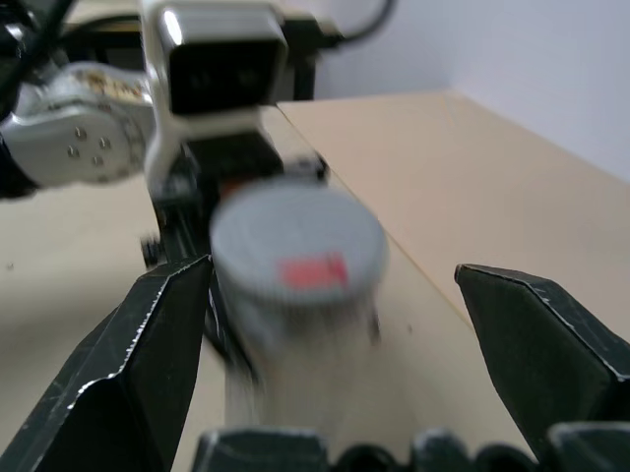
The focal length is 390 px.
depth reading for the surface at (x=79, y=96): 0.18 meters
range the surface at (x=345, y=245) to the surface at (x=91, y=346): 0.06 meters
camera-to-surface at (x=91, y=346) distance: 0.06 meters
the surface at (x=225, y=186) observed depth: 0.15 meters
